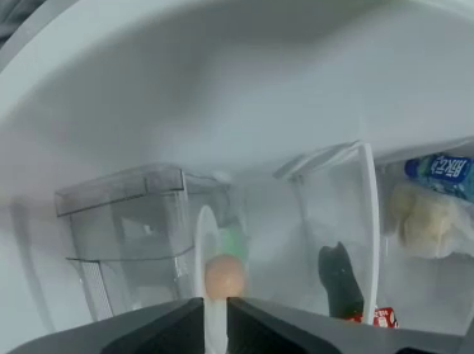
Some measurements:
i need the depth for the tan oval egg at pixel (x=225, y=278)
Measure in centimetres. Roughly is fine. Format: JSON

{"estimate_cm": 17}

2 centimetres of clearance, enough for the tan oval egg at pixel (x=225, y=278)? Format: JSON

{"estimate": false}

